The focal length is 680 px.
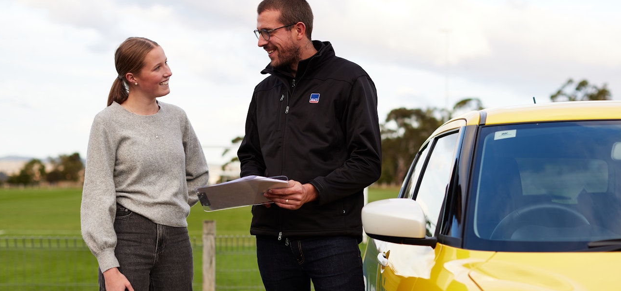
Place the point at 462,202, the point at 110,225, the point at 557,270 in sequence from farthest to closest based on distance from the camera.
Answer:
the point at 110,225
the point at 462,202
the point at 557,270

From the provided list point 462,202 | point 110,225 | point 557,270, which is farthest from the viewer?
point 110,225

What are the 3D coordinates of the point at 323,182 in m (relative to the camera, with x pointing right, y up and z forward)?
(0.06, -0.17, 3.17)

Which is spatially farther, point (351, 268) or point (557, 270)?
point (351, 268)

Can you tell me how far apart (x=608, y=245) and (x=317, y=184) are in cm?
132

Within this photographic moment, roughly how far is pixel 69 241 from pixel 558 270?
17.9 meters

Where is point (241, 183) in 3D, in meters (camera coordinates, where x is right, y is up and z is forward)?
(-0.30, -0.16, 2.97)

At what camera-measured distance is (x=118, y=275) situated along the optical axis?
10.2ft

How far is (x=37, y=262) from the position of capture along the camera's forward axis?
49.4 ft

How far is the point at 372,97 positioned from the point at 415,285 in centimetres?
113

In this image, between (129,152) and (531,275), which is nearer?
(531,275)

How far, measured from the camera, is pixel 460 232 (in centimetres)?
246

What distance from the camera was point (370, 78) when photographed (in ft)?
11.4

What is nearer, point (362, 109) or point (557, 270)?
point (557, 270)

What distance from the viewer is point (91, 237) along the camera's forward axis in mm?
3065

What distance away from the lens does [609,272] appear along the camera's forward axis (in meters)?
2.09

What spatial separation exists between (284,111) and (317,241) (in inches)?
26.6

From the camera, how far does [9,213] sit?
36.8 metres

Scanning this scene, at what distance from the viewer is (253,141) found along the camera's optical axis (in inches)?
152

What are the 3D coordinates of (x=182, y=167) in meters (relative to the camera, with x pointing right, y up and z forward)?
(-0.64, -0.11, 3.41)

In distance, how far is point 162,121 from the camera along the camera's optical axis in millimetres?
3397

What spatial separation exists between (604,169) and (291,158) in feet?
4.70

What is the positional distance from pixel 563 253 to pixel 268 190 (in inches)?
53.1
